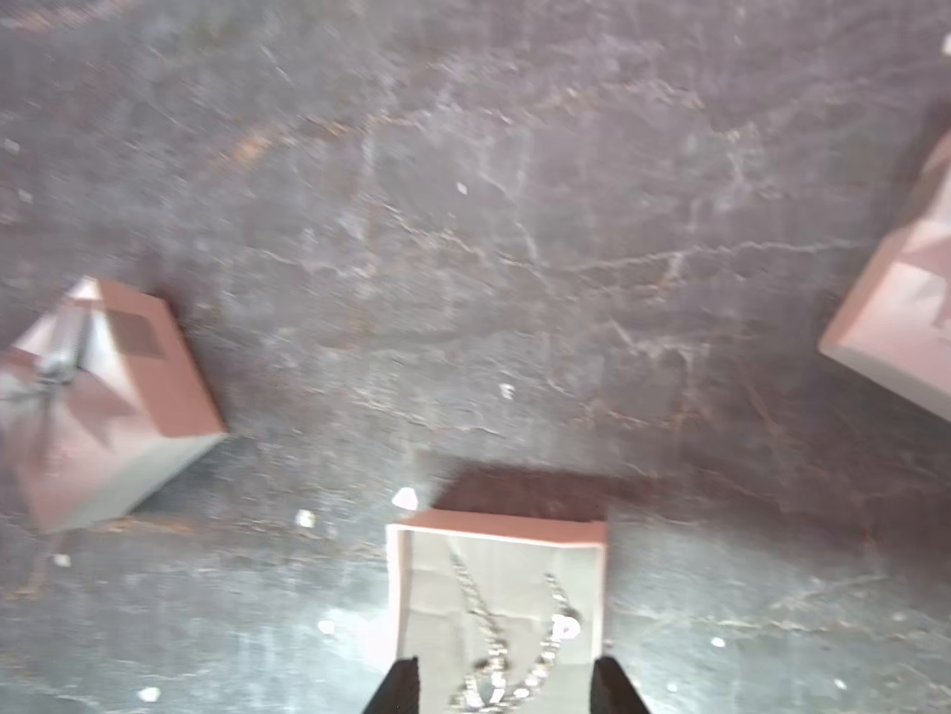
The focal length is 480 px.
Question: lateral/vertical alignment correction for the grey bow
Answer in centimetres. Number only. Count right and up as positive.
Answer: (-16.2, 0.8)

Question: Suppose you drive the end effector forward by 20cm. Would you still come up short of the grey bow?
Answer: no

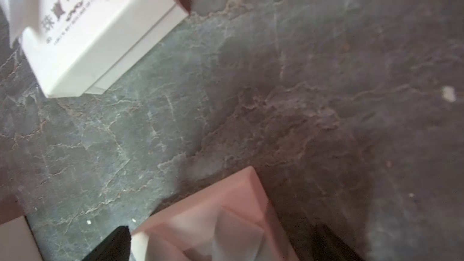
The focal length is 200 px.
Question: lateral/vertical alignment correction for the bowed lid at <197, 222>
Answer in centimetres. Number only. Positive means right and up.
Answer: (-0.9, 1.0)

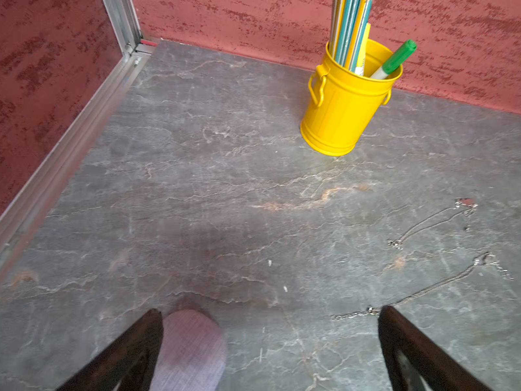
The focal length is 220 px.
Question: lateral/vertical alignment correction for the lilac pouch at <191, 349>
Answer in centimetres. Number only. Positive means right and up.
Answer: (-5.8, -8.1)

